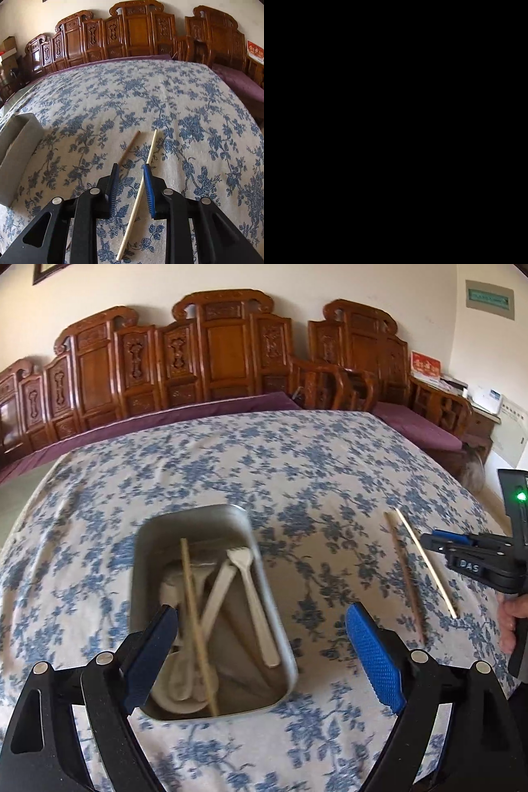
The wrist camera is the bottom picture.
Q1. Depth order question: does the metal tray at 149,549 come after the flowered cloth at 222,459 going away from the camera?
A1. No

Q2. How far does the camera sit from the point at 453,618? Answer in a sentence.
A2. Measured from the camera, the point at 453,618 is 22.1 centimetres away.

Q3. Is the point at 294,347 or the point at 157,422 the nearer one? Answer in a sentence.
A3. Between the point at 294,347 and the point at 157,422, the lens is nearest to the point at 157,422.

Q4. what is distance of the point at 185,488 to the camera
Answer in a sentence.
A4. Along the camera's viewing axis, the point at 185,488 is 38.6 centimetres out.

Q5. Taking 50 centimetres as the threshold, is the point at 157,371 beyond it from the camera?
A5. Yes

Q6. how much further back is the point at 452,441 compared to the point at 211,495
Answer in a sentence.
A6. The front-to-back separation from the point at 211,495 back to the point at 452,441 is 52.9 centimetres.

